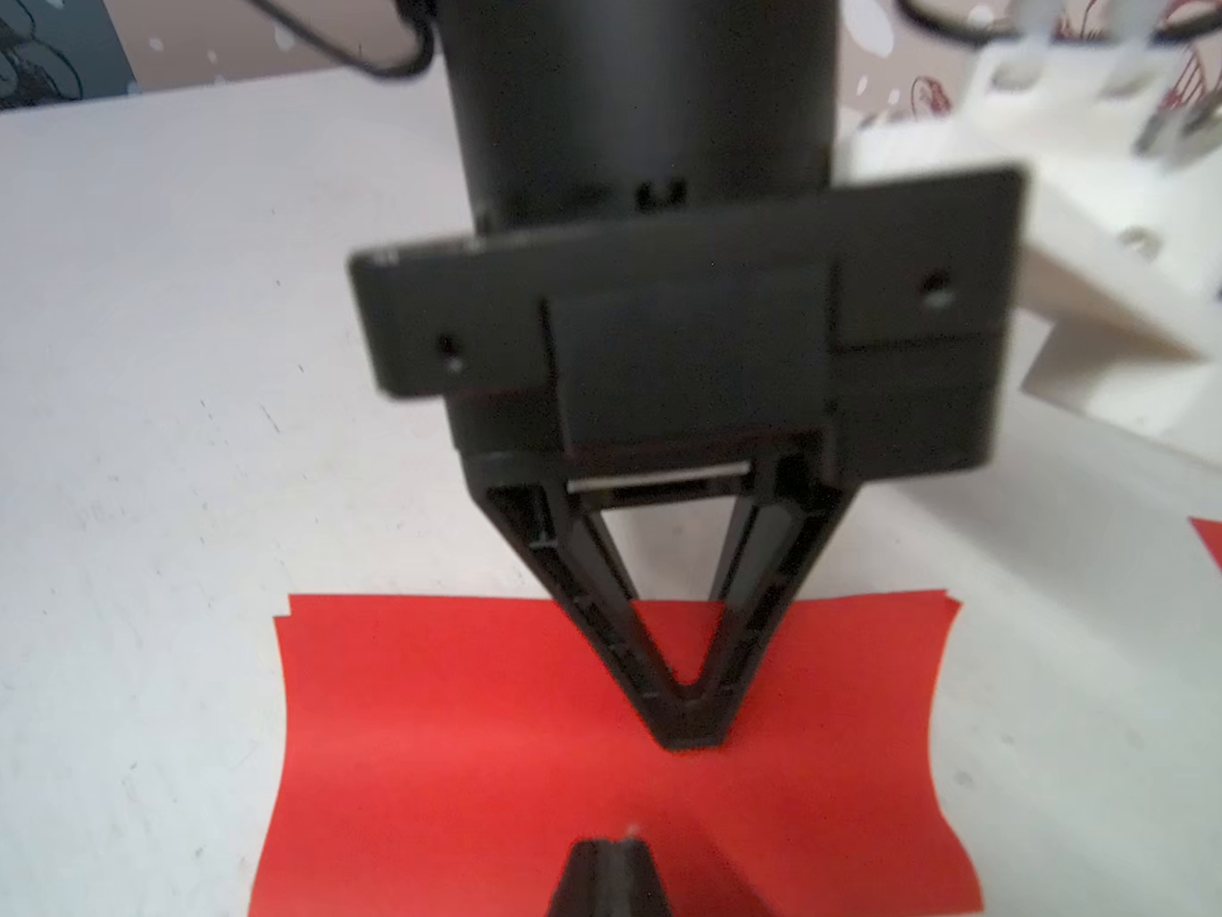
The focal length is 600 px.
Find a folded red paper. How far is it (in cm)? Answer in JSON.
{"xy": [429, 784], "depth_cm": 13.5}
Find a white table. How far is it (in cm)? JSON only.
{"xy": [20, 458], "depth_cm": 18.8}
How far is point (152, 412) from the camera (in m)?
0.205
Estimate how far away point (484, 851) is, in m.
0.127
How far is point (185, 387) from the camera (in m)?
0.214
